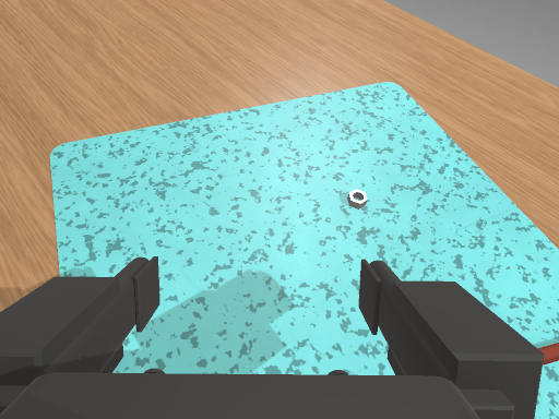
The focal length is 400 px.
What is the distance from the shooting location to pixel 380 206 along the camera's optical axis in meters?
0.229

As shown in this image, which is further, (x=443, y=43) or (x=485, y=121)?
(x=443, y=43)

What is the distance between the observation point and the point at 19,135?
0.245m

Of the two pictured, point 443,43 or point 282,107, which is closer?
point 282,107

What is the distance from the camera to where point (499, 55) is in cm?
169.1

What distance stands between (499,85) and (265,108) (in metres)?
0.190

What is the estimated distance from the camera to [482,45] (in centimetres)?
173.4

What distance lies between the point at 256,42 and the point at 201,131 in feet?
0.396

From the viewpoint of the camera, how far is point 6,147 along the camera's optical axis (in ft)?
0.782

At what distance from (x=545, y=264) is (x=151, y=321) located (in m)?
0.201

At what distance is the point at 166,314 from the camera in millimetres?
180

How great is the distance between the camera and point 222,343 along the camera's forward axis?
17.4 centimetres

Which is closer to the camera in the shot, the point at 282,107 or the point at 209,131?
the point at 209,131

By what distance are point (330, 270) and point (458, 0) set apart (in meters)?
2.272

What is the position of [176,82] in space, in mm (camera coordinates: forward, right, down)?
(291, -75, -92)

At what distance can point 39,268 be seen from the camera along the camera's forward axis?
7.50 inches

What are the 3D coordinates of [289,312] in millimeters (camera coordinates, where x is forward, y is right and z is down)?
(185, 5, 47)
